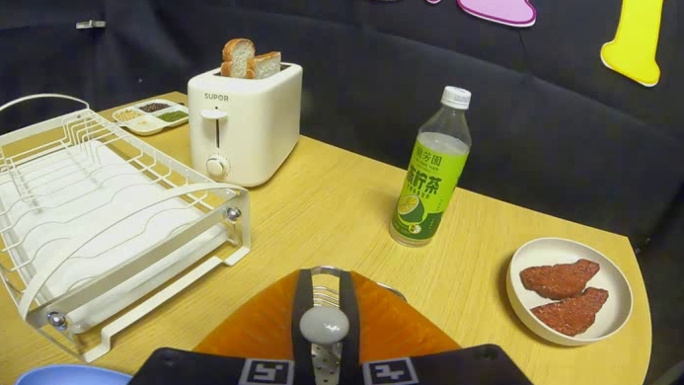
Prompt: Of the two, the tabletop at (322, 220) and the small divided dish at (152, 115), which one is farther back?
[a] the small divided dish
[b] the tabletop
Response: a

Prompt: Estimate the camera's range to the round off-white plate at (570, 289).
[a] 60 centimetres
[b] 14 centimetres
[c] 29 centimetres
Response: c

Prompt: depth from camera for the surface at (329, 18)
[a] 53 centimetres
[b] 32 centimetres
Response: a

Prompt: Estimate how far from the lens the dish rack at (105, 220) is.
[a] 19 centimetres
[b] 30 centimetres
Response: b

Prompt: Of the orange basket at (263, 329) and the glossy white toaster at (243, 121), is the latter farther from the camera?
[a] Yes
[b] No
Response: a

